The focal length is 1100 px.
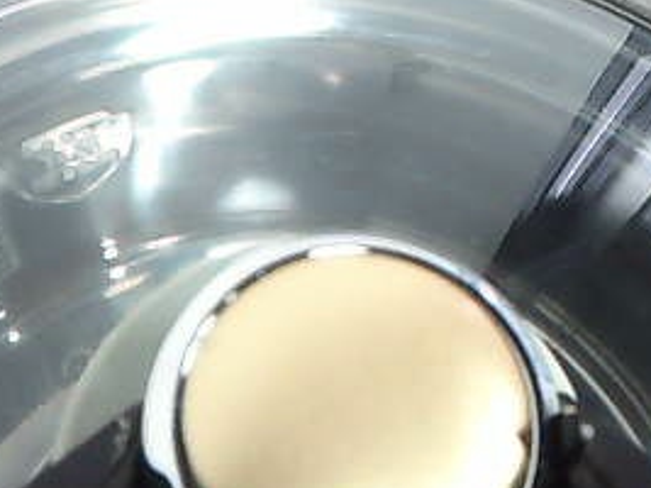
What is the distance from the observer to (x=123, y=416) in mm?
127

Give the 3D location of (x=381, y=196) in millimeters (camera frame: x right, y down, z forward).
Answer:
(12, -11, 245)

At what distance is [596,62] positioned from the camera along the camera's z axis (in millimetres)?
230

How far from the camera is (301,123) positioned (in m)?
0.237

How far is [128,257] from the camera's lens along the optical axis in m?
0.244

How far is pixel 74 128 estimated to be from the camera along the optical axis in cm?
22.6

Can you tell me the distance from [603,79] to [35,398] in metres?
0.142

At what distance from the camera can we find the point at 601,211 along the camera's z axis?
0.241 m

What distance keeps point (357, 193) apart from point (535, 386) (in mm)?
127

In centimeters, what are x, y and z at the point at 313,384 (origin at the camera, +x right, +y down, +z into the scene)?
(-0.1, 1.5, 12.1)

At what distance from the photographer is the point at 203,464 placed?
11.6cm

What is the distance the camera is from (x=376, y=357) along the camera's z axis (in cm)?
12.2

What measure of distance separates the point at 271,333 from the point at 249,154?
0.120 m

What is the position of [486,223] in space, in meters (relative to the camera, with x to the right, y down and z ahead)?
(0.036, -0.005, 0.248)

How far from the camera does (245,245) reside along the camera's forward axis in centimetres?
24.7
